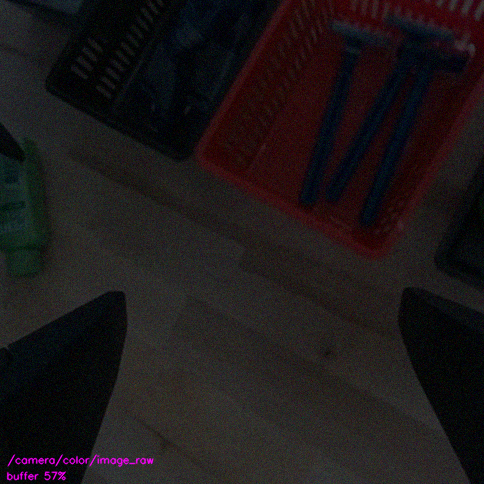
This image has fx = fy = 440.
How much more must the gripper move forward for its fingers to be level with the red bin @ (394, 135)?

16.3 centimeters

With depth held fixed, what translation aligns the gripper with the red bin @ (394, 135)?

8.3 centimeters right; 2.4 centimeters up

